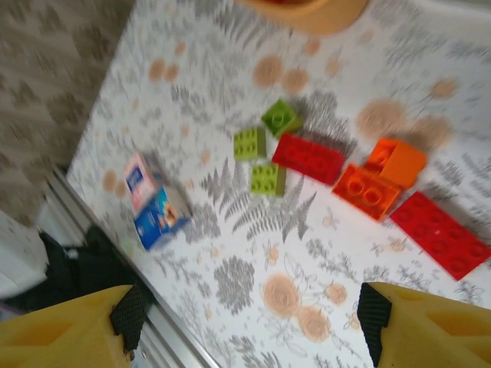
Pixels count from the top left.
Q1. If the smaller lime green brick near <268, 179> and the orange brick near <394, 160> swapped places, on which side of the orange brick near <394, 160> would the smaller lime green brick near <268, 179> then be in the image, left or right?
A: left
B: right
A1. B

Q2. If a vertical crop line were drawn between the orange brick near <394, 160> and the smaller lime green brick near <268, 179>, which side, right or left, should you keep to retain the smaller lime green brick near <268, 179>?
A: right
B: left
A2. B

